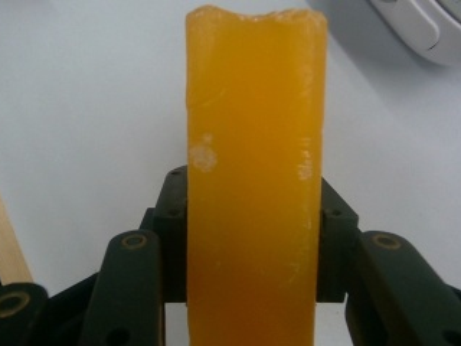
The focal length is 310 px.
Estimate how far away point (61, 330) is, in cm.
6.1
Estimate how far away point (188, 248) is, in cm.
7.4
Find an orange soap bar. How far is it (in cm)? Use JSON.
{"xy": [255, 55], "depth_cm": 6.6}
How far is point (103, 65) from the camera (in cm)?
21.4
